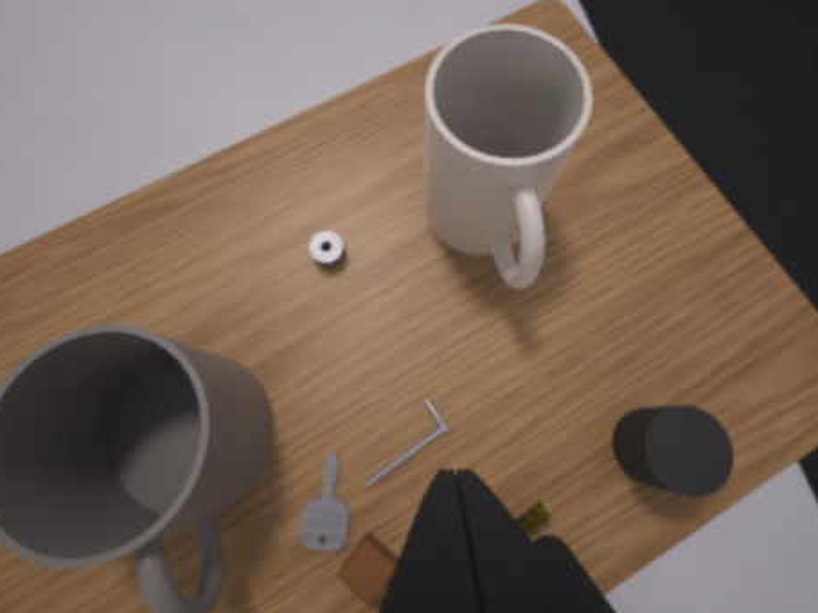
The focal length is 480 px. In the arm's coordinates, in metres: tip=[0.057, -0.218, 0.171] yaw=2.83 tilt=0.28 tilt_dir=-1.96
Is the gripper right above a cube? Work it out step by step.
Cube: pixel (367, 568)
Spot straight below the gripper: (437, 458)
Offset right in the image ~ -0.033 m
Offset up in the image ~ -0.048 m
Image right, in the arm's axes = (cos(yaw), sin(yaw)) = (cos(2.83), sin(2.83)) = (-0.952, 0.307)
Image up, in the arm's axes = (-sin(yaw), cos(yaw)) = (-0.307, -0.952)
Move = offset right * image right + offset up * image up = -0.033 * (-0.952, 0.307) + (-0.048) * (-0.307, -0.952) = (0.046, 0.036) m
Goal = tip + move = (0.057, -0.218) + (0.046, 0.036) = (0.103, -0.182) m
Length of the move = sqrt(0.046**2 + 0.036**2) = 0.058 m
Lined up (within 0.02 m)? 0.058 >= 0.02, so no
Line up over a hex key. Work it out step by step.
Hex key: pixel (414, 448)
Spot straight below the gripper: (437, 458)
Offset right in the image ~ -0.012 m
Offset up in the image ~ 0.006 m
Image right, in the arm's axes = (cos(yaw), sin(yaw)) = (cos(2.83), sin(2.83)) = (-0.952, 0.307)
Image up, in the arm's axes = (-sin(yaw), cos(yaw)) = (-0.307, -0.952)
Move = offset right * image right + offset up * image up = -0.012 * (-0.952, 0.307) + 0.006 * (-0.307, -0.952) = (0.010, -0.009) m
Goal = tip + move = (0.057, -0.218) + (0.010, -0.009) = (0.067, -0.227) m
Length of the move = sqrt(0.010**2 + (-0.009)**2) = 0.013 m
Lined up before moving (within 0.02 m)? 0.013 < 0.02, so yes
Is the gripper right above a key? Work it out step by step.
Key: pixel (326, 515)
Spot straight below the gripper: (437, 458)
Offset right in the image ~ -0.057 m
Offset up in the image ~ -0.028 m
Image right, in the arm's axes = (cos(yaw), sin(yaw)) = (cos(2.83), sin(2.83)) = (-0.952, 0.307)
Image up, in the arm's axes = (-sin(yaw), cos(yaw)) = (-0.307, -0.952)
Move = offset right * image right + offset up * image up = -0.057 * (-0.952, 0.307) + (-0.028) * (-0.307, -0.952) = (0.063, 0.009) m
Goal = tip + move = (0.057, -0.218) + (0.063, 0.009) = (0.120, -0.209) m
Length of the move = sqrt(0.063**2 + 0.009**2) = 0.064 m
Lined up (within 0.02 m)? 0.064 >= 0.02, so no
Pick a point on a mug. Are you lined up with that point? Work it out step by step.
Mug: pixel (121, 457)
Spot straight below the gripper: (437, 458)
Offset right in the image ~ -0.167 m
Offset up in the image ~ -0.002 m
Image right, in the arm's axes = (cos(yaw), sin(yaw)) = (cos(2.83), sin(2.83)) = (-0.952, 0.307)
Image up, in the arm's axes = (-sin(yaw), cos(yaw)) = (-0.307, -0.952)
Move = offset right * image right + offset up * image up = -0.167 * (-0.952, 0.307) + (-0.002) * (-0.307, -0.952) = (0.160, -0.049) m
Goal = tip + move = (0.057, -0.218) + (0.160, -0.049) = (0.217, -0.267) m
Length of the move = sqrt(0.160**2 + (-0.049)**2) = 0.167 m
Lined up (within 0.02 m)? 0.167 >= 0.02, so no
